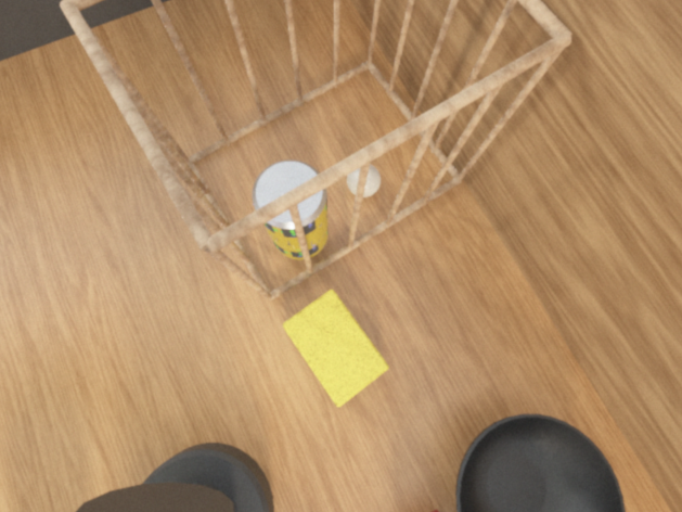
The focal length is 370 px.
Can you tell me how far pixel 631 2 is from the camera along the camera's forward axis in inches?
8.27

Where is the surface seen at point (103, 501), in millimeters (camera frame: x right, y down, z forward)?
(-163, 169, 251)

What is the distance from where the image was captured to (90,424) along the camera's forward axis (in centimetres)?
38.1

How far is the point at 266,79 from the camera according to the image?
0.488 meters

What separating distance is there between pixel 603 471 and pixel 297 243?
361 mm

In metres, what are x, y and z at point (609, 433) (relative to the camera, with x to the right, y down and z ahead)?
(0.287, 0.189, 0.393)

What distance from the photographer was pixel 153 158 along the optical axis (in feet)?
0.702

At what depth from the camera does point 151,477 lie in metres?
0.340

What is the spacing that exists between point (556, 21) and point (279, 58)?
357 mm

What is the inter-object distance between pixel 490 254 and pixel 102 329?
452 mm

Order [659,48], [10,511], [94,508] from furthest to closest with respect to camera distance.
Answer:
[10,511]
[94,508]
[659,48]

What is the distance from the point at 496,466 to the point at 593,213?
26.8 cm

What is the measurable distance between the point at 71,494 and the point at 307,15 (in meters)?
0.636

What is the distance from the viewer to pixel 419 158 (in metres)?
0.280

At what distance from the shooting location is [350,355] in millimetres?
377

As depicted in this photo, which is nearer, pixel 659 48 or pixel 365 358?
pixel 659 48

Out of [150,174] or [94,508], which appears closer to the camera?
[94,508]

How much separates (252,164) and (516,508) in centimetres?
47.6

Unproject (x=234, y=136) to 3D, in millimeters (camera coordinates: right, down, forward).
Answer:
(-133, -149, 455)

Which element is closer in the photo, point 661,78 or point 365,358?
point 661,78

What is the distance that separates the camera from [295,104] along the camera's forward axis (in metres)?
0.469

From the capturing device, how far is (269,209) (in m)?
0.208

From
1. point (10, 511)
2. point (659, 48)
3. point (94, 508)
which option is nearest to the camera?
point (659, 48)
